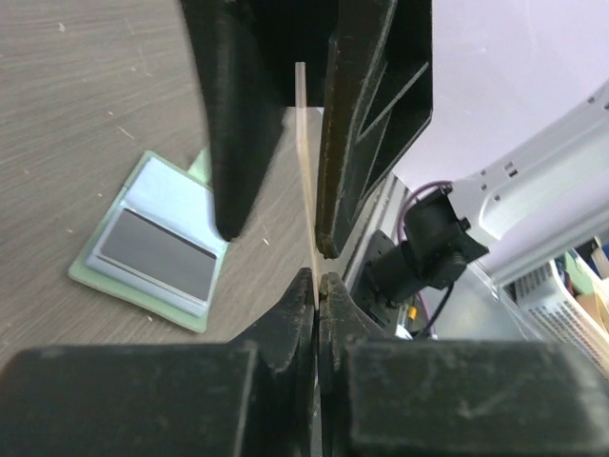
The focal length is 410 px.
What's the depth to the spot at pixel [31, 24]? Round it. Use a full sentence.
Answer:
Along the camera's viewing axis, the spot at pixel [31, 24] is 40 centimetres out.
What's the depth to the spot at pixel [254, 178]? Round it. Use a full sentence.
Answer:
Along the camera's viewing axis, the spot at pixel [254, 178] is 14 centimetres out.
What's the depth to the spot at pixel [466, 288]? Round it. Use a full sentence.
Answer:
Along the camera's viewing axis, the spot at pixel [466, 288] is 69 centimetres out.
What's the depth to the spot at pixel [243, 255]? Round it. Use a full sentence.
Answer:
Along the camera's viewing axis, the spot at pixel [243, 255] is 40 centimetres out.
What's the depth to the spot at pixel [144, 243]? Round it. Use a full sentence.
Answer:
Along the camera's viewing axis, the spot at pixel [144, 243] is 32 centimetres out.
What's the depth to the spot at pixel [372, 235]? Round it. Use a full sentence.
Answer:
Along the camera's viewing axis, the spot at pixel [372, 235] is 59 centimetres out.
